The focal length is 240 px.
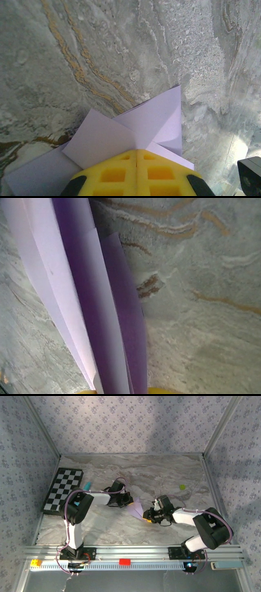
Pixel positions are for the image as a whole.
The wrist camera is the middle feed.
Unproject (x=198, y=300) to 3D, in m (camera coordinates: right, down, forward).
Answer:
(0.020, 0.001, 0.070)

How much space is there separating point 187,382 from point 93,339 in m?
0.04

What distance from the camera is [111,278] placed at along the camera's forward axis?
90mm

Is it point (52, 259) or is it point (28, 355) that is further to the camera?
point (28, 355)

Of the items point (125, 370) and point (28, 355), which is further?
point (28, 355)

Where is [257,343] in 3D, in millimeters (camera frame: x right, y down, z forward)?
(33, 12, 62)

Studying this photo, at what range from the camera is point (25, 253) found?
0.14 m

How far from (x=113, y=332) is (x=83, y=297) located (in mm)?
18

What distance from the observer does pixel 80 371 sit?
144 mm

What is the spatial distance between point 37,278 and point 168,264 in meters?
0.09

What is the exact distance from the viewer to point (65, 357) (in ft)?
0.51

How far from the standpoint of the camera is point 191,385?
0.08m

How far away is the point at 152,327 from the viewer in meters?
0.09

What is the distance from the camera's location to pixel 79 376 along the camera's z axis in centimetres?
14.8

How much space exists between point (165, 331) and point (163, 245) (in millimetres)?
29

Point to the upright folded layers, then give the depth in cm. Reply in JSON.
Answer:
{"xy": [106, 316], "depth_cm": 9.1}

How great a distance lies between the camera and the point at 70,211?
8.7cm

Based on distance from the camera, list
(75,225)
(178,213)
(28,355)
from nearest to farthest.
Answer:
(178,213), (75,225), (28,355)
